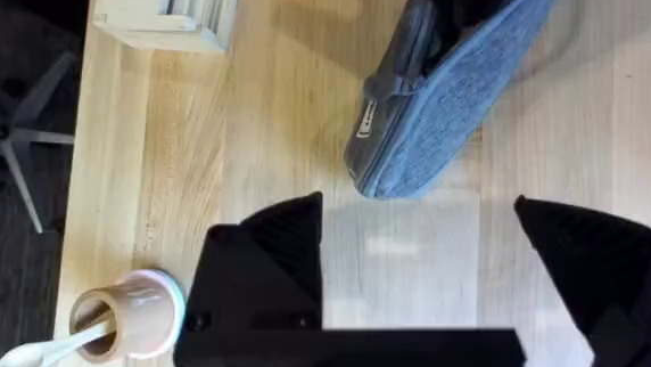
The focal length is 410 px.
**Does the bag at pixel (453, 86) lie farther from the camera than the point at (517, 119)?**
No.

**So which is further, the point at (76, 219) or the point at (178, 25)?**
The point at (76, 219).

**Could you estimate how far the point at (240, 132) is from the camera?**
15.7 inches.

